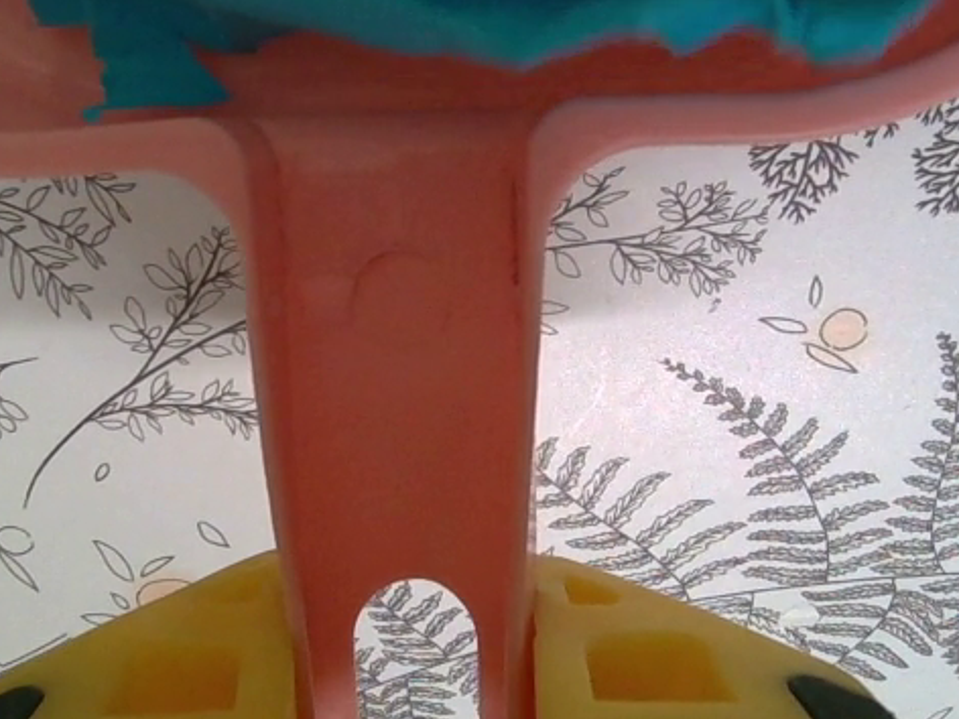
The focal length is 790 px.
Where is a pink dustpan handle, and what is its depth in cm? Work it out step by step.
Location: (395, 228)
Edge pixels: (268, 466), (531, 445)
Apparent size = √((531 - 268)² + (466 - 445)²) = 264 px
Real size ≈ 2.3 cm
Distance = focal length × real size / apparent size = 790 × 2.3 / 264 = 6.9 cm
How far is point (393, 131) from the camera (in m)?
0.064
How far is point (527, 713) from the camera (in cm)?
7.4
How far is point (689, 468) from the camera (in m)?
0.134
